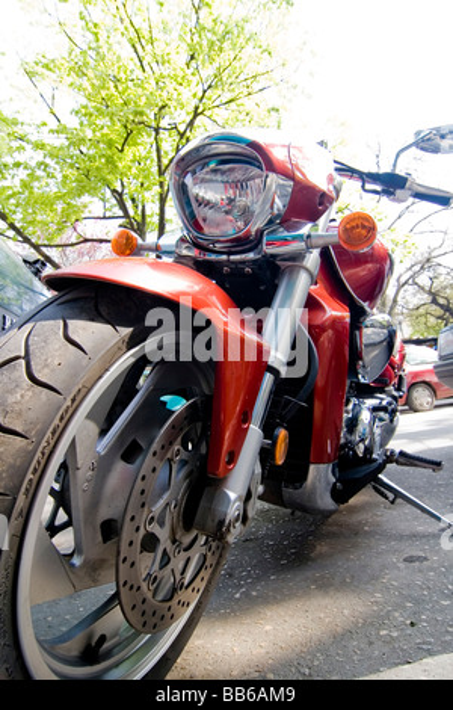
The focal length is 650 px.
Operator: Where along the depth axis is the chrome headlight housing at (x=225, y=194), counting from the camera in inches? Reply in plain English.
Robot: It's roughly 47.0 in from the lens.
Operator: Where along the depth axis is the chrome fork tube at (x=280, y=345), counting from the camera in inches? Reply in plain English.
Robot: It's roughly 45.6 in from the lens.
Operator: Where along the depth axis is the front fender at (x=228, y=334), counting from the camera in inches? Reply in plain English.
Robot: It's roughly 40.1 in from the lens.
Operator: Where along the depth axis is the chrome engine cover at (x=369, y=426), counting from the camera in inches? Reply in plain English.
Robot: It's roughly 64.6 in from the lens.
